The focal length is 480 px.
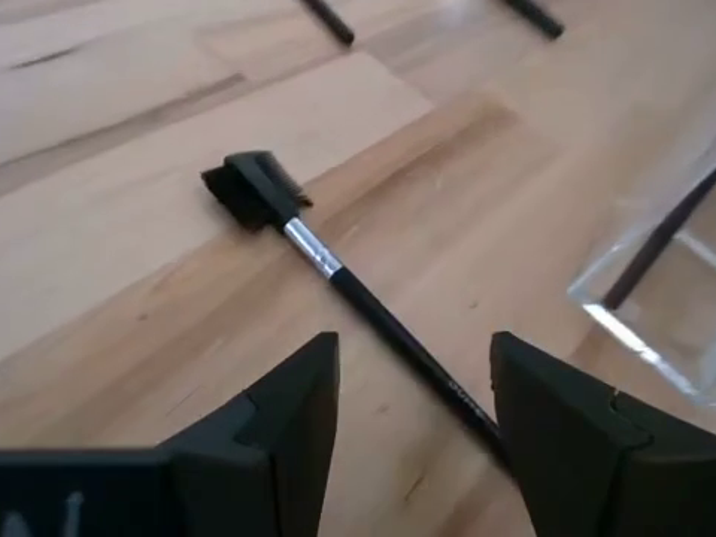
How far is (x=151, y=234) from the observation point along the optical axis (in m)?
0.136

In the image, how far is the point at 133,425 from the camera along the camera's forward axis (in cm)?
10.9

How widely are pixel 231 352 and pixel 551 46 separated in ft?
0.700

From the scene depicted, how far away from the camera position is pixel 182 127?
0.160 metres

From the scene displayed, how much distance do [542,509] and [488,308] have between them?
0.233ft

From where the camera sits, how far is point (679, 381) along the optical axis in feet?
0.471

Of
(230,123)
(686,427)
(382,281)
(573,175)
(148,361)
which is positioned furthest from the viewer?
(573,175)

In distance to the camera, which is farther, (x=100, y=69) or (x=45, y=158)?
(x=100, y=69)

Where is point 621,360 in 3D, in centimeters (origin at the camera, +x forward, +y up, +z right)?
(14.3, -2.8, 8.0)

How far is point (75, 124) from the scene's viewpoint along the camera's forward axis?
0.152m

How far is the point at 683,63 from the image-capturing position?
0.832 ft

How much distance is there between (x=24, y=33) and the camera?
0.169 meters

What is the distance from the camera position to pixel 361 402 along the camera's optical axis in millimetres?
122

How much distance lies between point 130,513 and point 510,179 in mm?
167

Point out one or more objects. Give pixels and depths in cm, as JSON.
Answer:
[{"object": "flat-headed brush", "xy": [337, 284], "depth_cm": 13.6}]

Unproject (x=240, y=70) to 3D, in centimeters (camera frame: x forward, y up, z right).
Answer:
(18.0, 7.3, -4.3)

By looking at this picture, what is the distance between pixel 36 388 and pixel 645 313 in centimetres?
17.3

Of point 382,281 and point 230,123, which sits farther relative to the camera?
point 230,123
